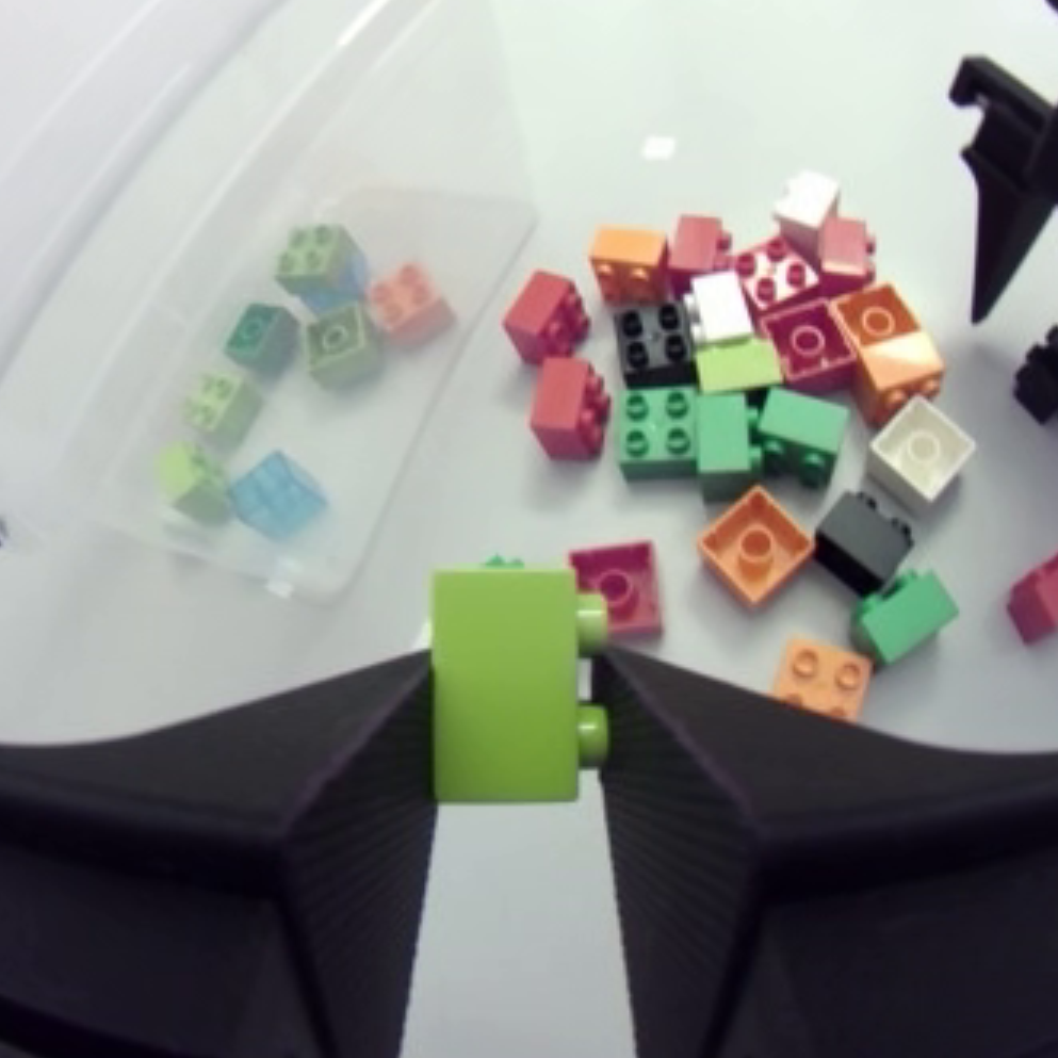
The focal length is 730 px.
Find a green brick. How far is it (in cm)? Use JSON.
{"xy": [660, 410], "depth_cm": 28.2}
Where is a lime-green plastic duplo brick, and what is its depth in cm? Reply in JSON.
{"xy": [519, 621], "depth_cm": 9.7}
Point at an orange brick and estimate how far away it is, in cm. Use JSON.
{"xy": [823, 672], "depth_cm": 22.6}
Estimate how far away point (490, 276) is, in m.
0.343
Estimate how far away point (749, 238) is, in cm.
32.6
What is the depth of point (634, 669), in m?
0.089
